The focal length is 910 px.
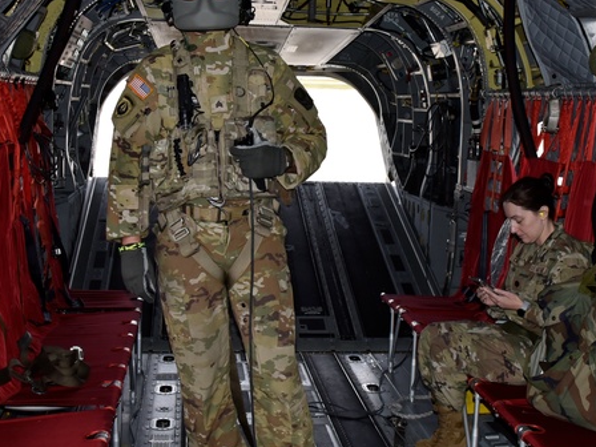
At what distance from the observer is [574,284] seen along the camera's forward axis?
14.9ft

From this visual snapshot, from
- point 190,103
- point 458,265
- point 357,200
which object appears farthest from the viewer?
point 357,200

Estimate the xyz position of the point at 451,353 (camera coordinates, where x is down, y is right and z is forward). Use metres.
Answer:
(0.74, 0.88, 5.16)

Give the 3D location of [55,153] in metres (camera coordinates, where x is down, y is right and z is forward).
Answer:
(-0.68, -2.35, 9.15)

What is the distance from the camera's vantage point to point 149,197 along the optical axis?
4.51m

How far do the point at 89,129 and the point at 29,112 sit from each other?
191 inches

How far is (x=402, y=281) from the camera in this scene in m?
9.46

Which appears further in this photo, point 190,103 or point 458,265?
point 458,265

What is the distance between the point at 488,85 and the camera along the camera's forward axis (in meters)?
7.97

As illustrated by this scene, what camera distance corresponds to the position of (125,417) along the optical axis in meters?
6.09

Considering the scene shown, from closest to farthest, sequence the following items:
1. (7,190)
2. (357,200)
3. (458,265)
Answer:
(7,190) → (458,265) → (357,200)

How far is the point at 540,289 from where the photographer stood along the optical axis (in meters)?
4.98

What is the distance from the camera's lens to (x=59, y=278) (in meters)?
7.08

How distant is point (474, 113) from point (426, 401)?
3142mm

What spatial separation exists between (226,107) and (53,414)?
164 centimetres

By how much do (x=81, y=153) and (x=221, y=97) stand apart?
261 inches

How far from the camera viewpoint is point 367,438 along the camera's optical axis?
5962mm

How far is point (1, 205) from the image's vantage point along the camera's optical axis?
580 centimetres

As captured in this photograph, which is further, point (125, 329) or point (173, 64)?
point (125, 329)

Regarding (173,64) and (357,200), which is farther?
(357,200)

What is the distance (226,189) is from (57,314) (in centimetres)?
292

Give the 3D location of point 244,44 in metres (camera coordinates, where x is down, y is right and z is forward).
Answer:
(-0.86, -0.25, 4.42)

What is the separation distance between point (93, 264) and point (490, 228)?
13.9 feet
